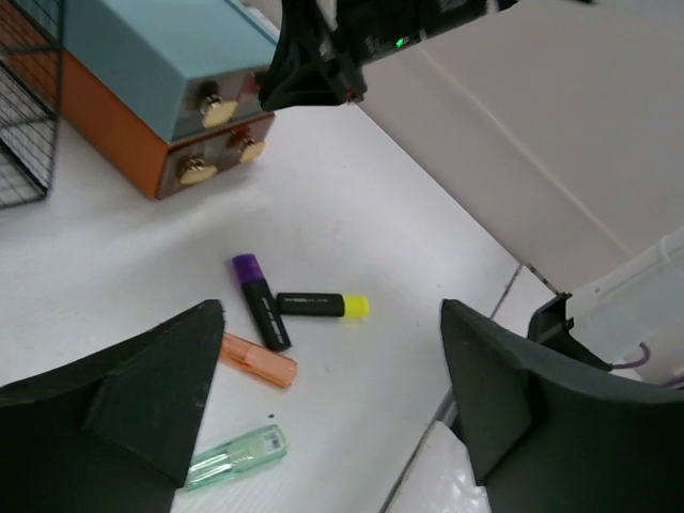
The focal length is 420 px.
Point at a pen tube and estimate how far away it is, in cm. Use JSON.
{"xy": [258, 294], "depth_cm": 40.5}
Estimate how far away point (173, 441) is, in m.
0.11
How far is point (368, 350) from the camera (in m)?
0.45
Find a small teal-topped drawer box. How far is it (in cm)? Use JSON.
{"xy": [179, 59], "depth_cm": 33.3}
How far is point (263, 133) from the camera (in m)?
0.50
